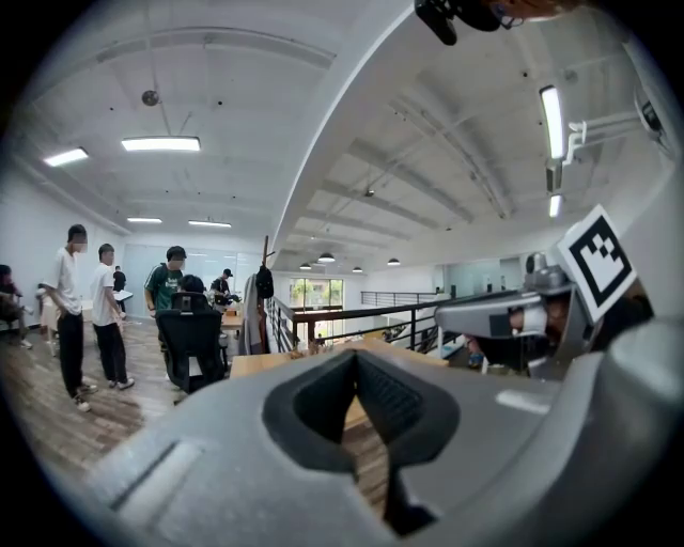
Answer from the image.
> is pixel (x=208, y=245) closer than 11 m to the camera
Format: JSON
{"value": true}
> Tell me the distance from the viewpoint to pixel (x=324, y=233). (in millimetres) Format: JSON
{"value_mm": 6431}
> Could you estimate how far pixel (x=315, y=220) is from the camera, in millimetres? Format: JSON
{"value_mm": 5419}
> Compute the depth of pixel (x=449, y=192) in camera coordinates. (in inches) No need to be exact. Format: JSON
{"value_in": 144}
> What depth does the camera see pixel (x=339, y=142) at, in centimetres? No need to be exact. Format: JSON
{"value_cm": 90}
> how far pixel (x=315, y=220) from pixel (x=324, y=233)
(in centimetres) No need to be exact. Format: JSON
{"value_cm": 105}
